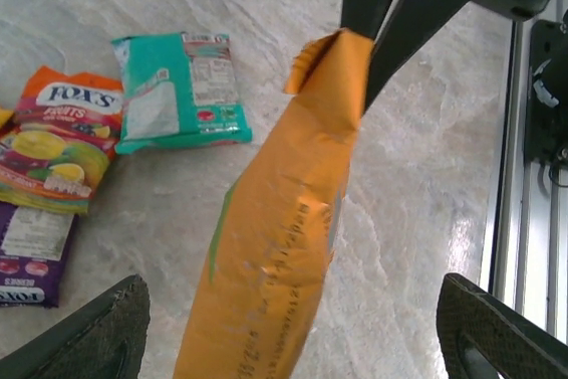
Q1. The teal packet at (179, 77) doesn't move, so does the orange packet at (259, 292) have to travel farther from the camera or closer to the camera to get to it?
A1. farther

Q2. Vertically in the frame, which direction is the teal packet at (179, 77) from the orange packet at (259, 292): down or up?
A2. up

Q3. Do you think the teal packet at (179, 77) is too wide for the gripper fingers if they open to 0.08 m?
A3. yep

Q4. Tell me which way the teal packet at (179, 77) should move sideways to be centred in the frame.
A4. right

